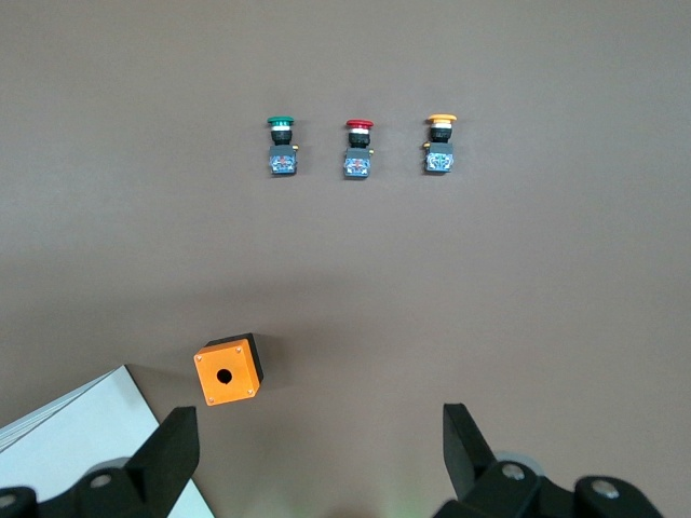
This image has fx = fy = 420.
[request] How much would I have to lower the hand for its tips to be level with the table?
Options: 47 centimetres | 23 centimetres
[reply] 47 centimetres
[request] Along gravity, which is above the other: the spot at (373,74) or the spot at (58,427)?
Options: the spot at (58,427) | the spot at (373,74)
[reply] the spot at (58,427)
